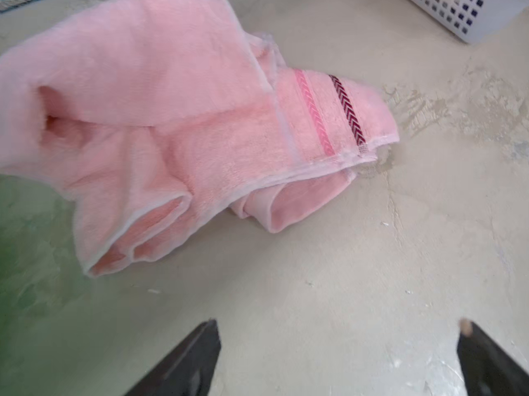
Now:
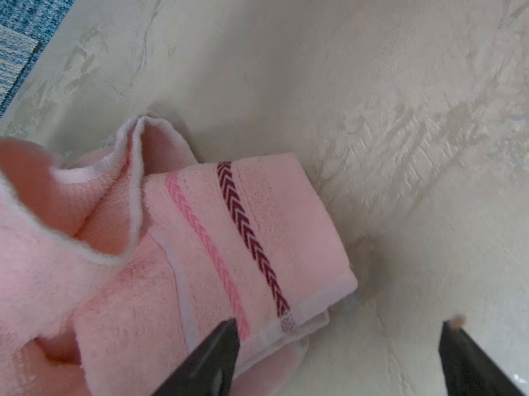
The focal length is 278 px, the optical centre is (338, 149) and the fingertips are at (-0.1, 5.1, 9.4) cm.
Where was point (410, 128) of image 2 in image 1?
[418, 101]
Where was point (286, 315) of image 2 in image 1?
[363, 144]
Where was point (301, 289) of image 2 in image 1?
[374, 134]
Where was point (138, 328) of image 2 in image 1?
[248, 140]
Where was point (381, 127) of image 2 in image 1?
[404, 96]
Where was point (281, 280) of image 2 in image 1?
[363, 129]
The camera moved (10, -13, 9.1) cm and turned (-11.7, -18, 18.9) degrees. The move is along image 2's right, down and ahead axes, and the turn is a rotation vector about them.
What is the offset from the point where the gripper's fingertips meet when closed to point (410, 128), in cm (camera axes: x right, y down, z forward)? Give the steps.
In image 1: (418, 101)
Lens distortion: small
With the camera's turn undone = (418, 101) rotated by (11.7, 18, -18.9) degrees = (498, -19)
Shift in y = -19 - 128 = -147 px
Pixels from centre = -19 - 149 = -168 px
Depth = (focal length × move down - pixels from centre × move ahead) / shift = (278 × (-13) - (-168) × 9.1) / (-147) = (-3614 - (-1528.8)) / (-147) = -2085.2 / (-147) = 14.2 cm
Right of the camera = (x - centre x) × depth / focal length = (410 - 338) × 14.2 / 278 = 3.7 cm
Down from the camera = (y - centre y) × depth / focal length = (128 - 149) × 14.2 / 278 = -1.1 cm
Offset = (right, down, depth) - fingertips = (3.7, -1.1, 14.2) - (-0.1, 5.1, 9.4) = (3.8, -6.2, 4.8) cm
Between the fingers? no
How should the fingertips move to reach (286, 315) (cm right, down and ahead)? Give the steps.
In image 1: (363, 144)
Lens distortion: small
With the camera's turn undone = (363, 144) rotated by (11.7, 18, -18.9) degrees = (444, 60)
Shift in y = 60 - 315 = -255 px
Pixels from centre = 60 - 149 = -89 px
Depth = (focal length × move down - pixels from centre × move ahead) / shift = (278 × (-13) - (-89) × 9.1) / (-255) = (-3614 - (-809.9)) / (-255) = -2804.1 / (-255) = 11.0 cm
Right of the camera ≈ -2.0 cm
Down from the camera ≈ 6.1 cm
Offset = (right, down, depth) - fingertips = (-2.0, 6.1, 11.0) - (-0.1, 5.1, 9.4) = (-1.9, 1.0, 1.6) cm
Between the fingers? maybe
